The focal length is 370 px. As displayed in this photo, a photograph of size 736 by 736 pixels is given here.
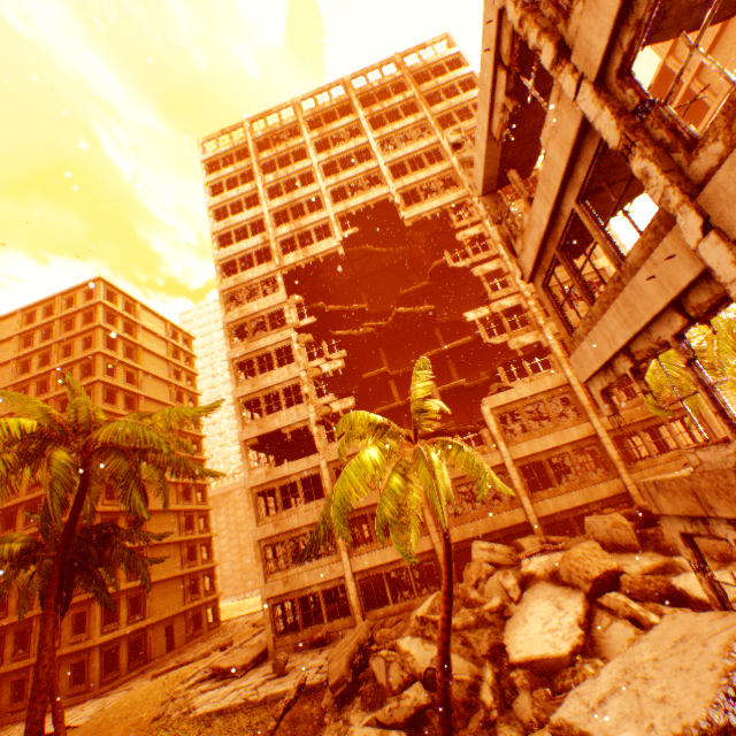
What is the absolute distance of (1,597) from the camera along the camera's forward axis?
39.1 feet

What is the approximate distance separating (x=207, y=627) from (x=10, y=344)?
3610 cm

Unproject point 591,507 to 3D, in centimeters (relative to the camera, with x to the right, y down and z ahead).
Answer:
(1122, 701, 1845)

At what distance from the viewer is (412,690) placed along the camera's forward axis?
30.9 feet

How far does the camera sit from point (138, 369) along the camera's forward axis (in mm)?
40250

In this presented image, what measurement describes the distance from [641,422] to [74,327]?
160 ft

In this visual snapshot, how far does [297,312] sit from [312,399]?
7706 millimetres

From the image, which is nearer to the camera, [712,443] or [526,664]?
[712,443]

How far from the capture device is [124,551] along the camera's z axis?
1255cm

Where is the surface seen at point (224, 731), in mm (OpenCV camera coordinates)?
(-4772, 12131, 12266)

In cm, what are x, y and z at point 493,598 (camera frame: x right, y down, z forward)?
(448, 820, 1309)

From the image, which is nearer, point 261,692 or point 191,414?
point 191,414

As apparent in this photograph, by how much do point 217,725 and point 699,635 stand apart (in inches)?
607

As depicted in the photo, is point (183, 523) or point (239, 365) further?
point (183, 523)

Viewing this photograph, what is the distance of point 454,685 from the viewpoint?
1029cm

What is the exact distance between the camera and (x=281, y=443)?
90.7ft

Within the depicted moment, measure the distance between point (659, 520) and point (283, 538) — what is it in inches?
703

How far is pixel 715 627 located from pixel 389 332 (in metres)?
25.4

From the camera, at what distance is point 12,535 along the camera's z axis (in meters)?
12.3

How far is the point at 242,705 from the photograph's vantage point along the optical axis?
44.2ft

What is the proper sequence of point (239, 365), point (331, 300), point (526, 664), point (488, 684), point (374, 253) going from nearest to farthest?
point (488, 684)
point (526, 664)
point (239, 365)
point (374, 253)
point (331, 300)

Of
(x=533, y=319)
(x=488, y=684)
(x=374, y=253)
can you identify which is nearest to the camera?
(x=488, y=684)

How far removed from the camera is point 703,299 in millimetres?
4773
